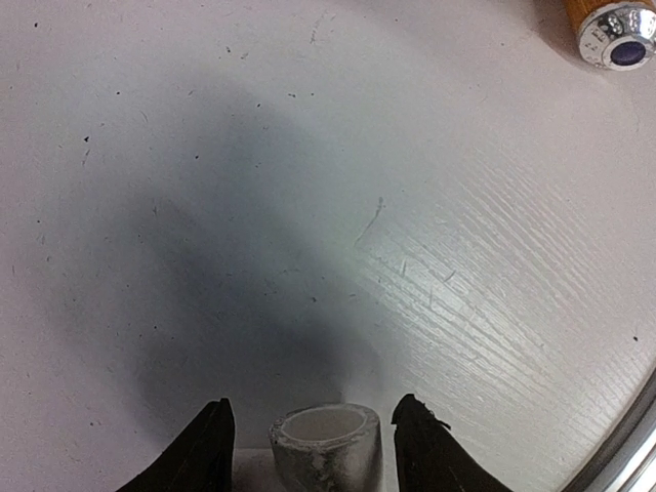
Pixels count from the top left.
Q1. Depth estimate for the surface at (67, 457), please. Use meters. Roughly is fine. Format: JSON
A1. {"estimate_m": 0.12}

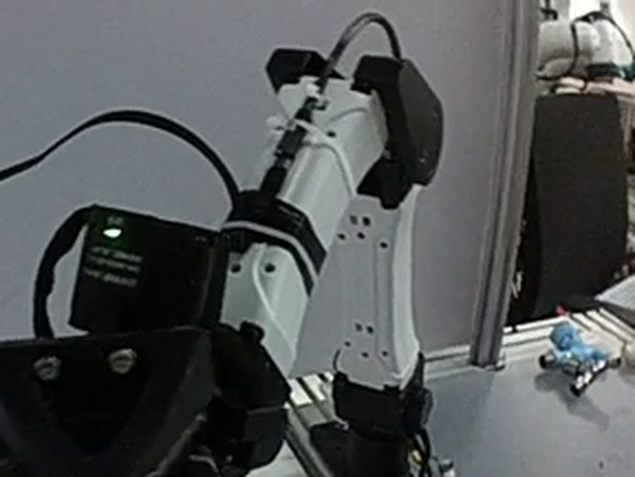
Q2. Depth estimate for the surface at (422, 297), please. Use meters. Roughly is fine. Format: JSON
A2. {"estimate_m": 0.93}

